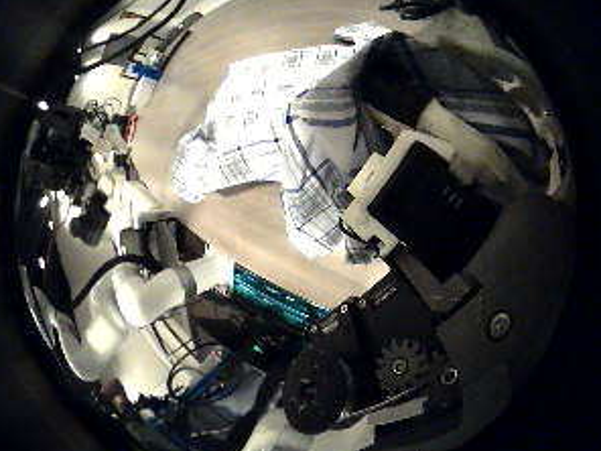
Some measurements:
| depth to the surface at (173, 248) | 103.8 cm |
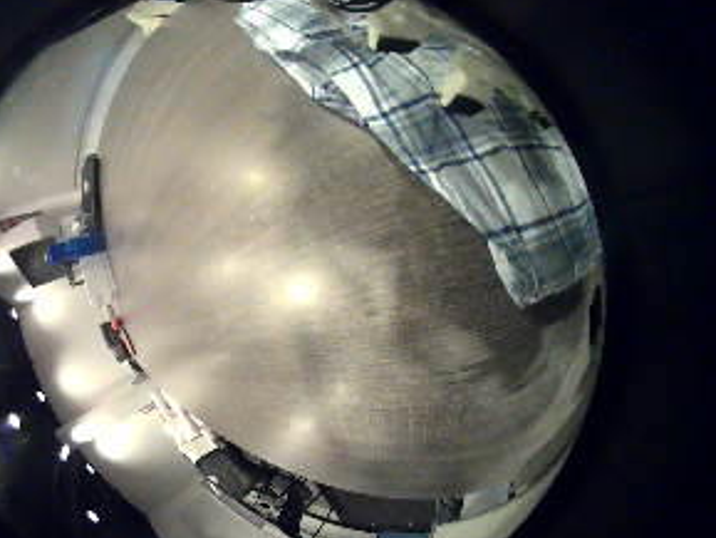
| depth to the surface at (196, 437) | 85.1 cm |
